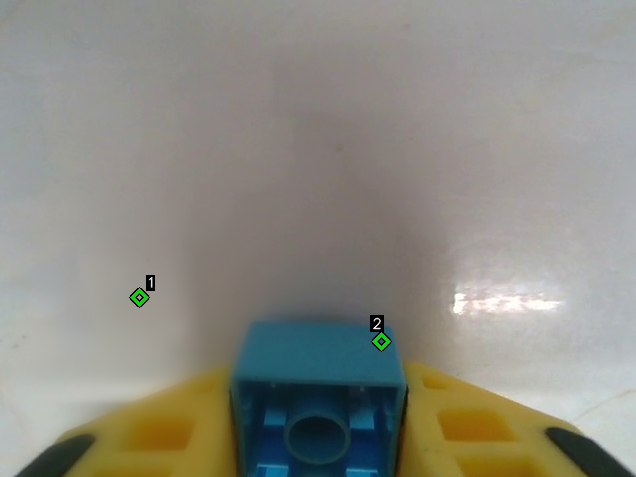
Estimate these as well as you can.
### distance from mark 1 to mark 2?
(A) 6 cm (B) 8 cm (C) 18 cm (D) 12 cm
(A) 6 cm

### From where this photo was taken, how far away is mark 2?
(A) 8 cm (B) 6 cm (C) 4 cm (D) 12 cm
(A) 8 cm

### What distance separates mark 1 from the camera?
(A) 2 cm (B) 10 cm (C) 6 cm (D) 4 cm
(B) 10 cm

